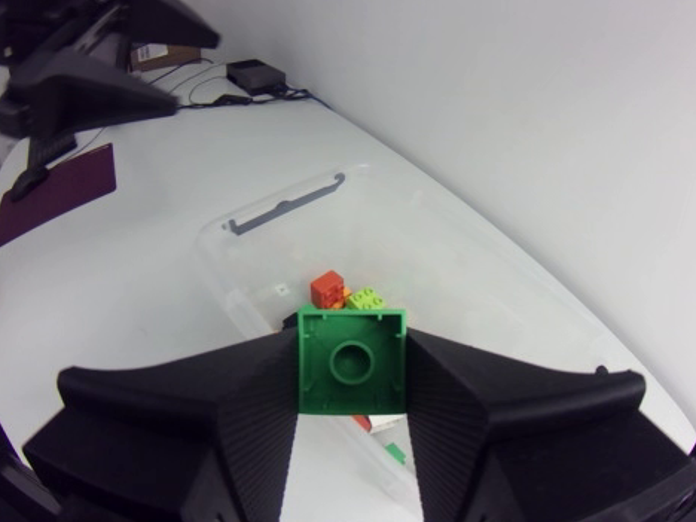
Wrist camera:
By my estimate, point (411, 29) is 52.9 cm from the camera.
Point (310, 446) and point (397, 381) differ in depth, and the closer of them is point (397, 381).
Between the container at pixel (252, 278) and point (427, 143), the greater distance from the camera belongs to point (427, 143).
Point (375, 356) lies at roughly 9.3 cm from the camera.
Point (231, 30) sits 120.1 cm from the camera.
